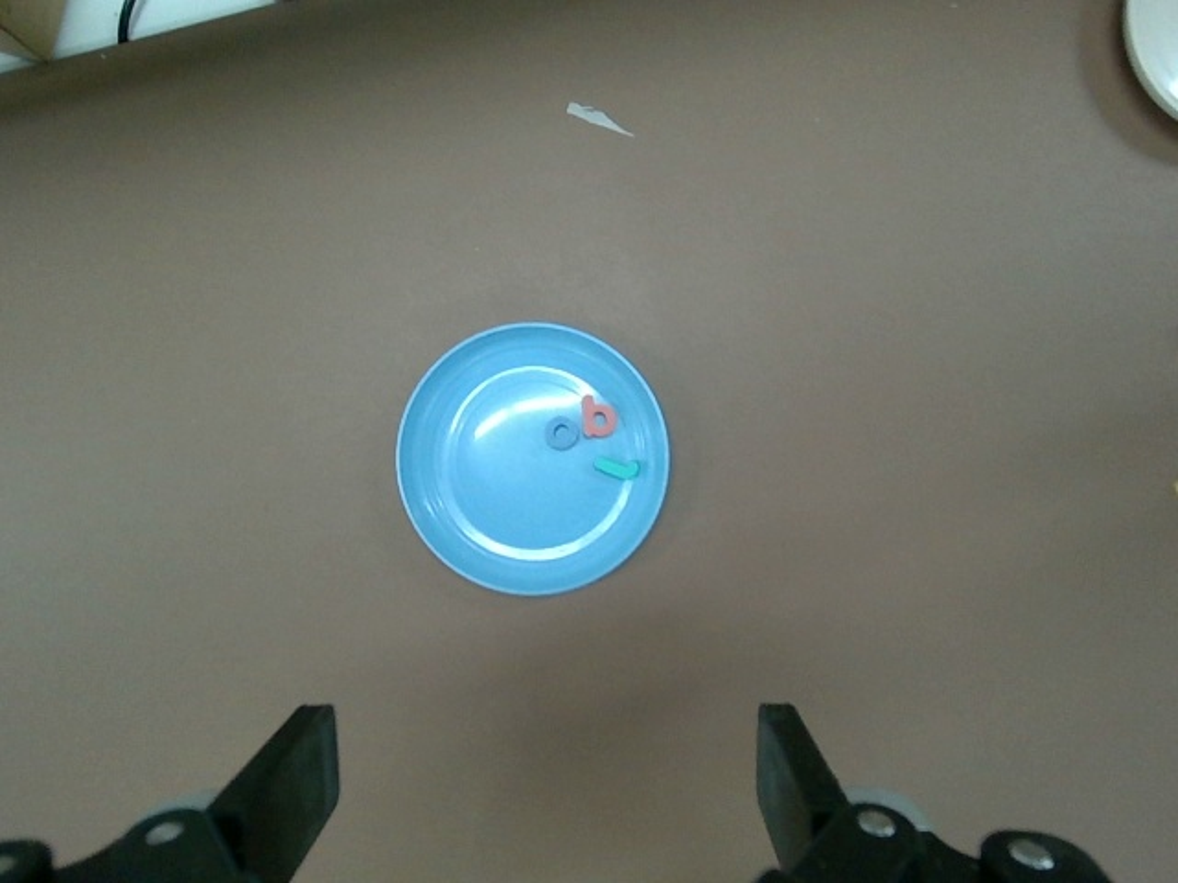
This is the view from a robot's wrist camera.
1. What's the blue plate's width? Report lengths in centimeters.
19.8 centimetres.
